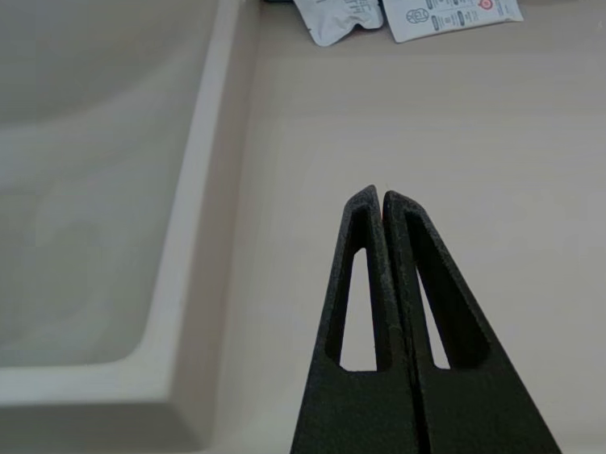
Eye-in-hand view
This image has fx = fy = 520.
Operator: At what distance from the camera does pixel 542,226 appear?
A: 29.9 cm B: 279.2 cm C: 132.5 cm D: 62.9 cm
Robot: A
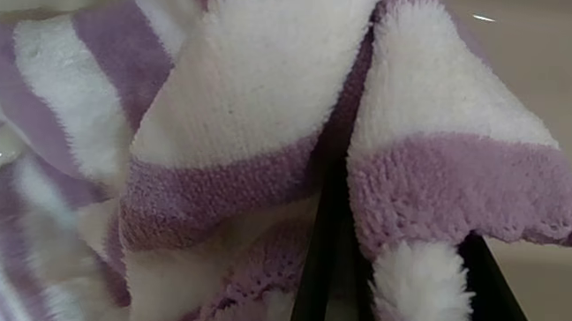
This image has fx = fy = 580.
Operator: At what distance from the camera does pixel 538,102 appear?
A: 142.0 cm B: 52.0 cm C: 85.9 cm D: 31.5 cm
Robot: B
